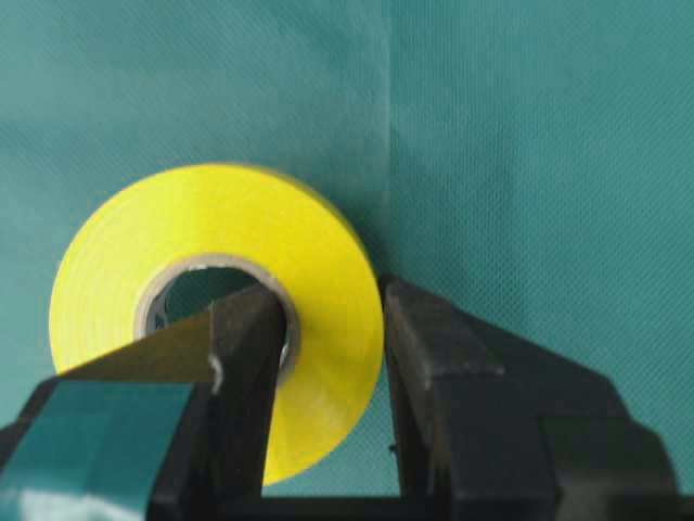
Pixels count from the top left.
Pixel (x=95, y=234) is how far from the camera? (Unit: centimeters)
13.2 centimeters
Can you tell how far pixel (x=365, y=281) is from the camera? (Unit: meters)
0.136 meters
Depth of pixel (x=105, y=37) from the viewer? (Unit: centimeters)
18.9 centimeters
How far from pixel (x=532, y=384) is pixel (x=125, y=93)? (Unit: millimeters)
144 millimeters
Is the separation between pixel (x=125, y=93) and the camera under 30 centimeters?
yes
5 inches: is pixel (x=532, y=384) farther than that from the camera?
no
